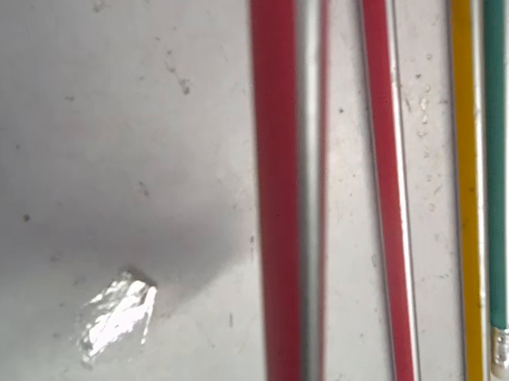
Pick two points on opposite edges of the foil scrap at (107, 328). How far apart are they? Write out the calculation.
Actual span ~ 2.0 cm
Edge pixels: (80, 353), (155, 285)
Apparent span = sqrt((155 - 80)**2 + (353 - 285)**2) = 101 px
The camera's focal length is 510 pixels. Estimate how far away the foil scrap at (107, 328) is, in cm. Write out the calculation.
Depth = focal length * actual span / apparent span = 510 * 2.0 / 101 = 10.1 cm
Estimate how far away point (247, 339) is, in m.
0.12
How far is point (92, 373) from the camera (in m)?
0.11
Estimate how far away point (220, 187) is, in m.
0.11
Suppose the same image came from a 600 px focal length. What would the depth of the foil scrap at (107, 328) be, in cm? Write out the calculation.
Depth = focal length * actual span / apparent span = 600 * 2.0 / 101 = 11.9 cm
